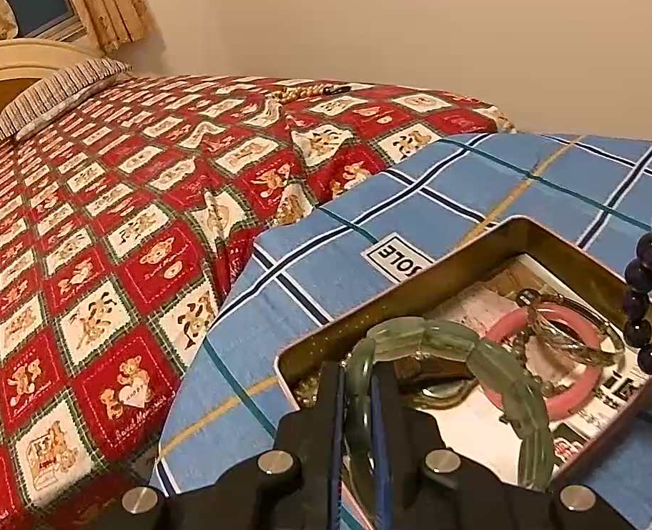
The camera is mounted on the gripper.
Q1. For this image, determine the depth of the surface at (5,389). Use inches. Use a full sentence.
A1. The distance from the camera to the surface at (5,389) is 13.7 in.

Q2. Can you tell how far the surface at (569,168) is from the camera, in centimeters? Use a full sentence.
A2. The camera sees the surface at (569,168) at a depth of 35.8 cm.

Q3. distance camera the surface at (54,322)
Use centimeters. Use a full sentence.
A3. Relative to the camera, the surface at (54,322) sits at a depth of 39.9 cm.

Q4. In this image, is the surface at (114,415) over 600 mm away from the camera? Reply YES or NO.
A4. NO

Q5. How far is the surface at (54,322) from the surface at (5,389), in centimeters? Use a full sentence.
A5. The straight-line distance between the surface at (54,322) and the surface at (5,389) is 9.2 cm.

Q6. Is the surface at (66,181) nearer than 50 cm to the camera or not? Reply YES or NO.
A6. NO

